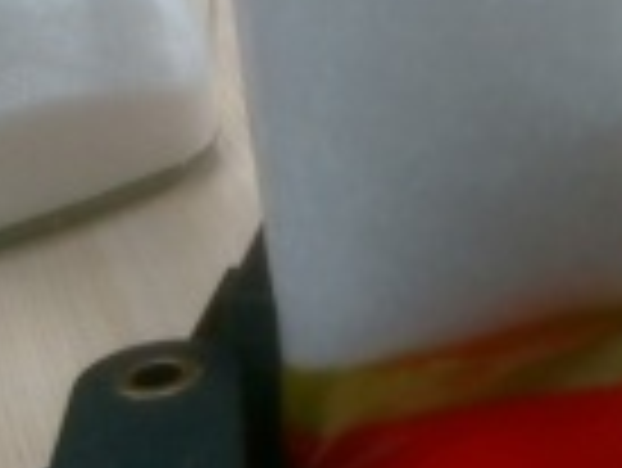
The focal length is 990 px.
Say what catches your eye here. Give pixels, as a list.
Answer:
- bag (619,120)

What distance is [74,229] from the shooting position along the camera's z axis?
20.3 centimetres

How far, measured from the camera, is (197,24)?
0.647ft

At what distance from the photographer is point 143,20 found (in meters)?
0.186

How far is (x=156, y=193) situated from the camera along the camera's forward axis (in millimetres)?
210

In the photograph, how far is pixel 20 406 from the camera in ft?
0.570

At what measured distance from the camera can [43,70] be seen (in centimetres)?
18.2

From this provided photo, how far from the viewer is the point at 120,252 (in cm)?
19.8

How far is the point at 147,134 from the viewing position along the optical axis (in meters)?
0.204
